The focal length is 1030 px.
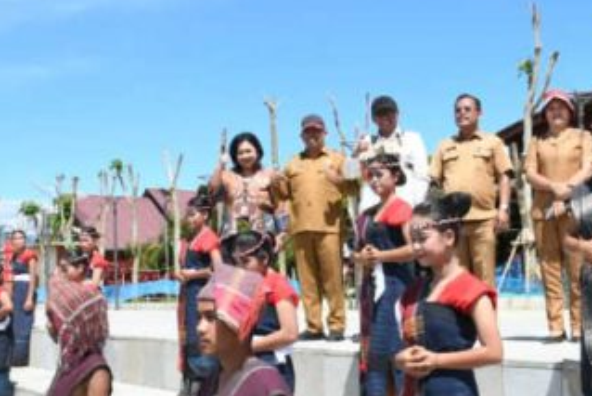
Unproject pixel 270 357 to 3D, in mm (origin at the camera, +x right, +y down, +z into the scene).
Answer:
(-133, 856, 5645)

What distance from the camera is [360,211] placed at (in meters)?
6.97

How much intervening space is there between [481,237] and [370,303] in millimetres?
1009

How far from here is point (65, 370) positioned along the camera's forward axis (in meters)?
4.53

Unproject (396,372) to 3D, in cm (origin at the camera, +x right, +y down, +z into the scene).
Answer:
(58, 101, 599)

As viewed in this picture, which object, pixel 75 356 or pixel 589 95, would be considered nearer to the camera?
pixel 75 356

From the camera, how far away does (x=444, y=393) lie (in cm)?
399

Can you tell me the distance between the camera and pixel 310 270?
7.96 m

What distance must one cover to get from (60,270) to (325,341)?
7.61 feet

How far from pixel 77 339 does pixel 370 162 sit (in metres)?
2.24

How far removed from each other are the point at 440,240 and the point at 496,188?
3134 millimetres

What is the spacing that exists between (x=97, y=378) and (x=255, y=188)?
11.8 ft

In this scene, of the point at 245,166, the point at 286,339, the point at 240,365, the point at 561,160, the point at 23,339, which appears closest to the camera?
the point at 240,365

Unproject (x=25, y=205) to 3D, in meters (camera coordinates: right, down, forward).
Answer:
(-13.97, 0.34, 55.48)

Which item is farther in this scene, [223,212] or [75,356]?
[223,212]

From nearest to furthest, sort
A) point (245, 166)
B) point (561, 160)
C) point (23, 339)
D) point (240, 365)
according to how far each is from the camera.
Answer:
point (240, 365) < point (561, 160) < point (245, 166) < point (23, 339)

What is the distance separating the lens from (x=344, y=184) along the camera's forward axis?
7814 mm

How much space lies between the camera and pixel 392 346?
6.04m

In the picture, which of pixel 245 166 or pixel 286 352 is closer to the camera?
pixel 286 352

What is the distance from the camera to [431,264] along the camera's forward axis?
4.11 metres

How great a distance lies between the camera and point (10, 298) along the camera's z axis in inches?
432

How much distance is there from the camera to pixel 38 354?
13.3 meters

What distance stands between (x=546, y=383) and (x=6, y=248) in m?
9.39
